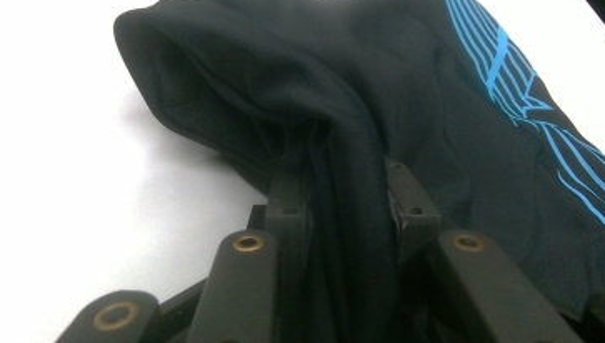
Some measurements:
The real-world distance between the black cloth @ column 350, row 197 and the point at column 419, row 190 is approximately 1.6 centimetres.
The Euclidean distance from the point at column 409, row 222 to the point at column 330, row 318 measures 2.8 centimetres.
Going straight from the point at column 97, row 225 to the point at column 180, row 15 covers 5.5 centimetres.
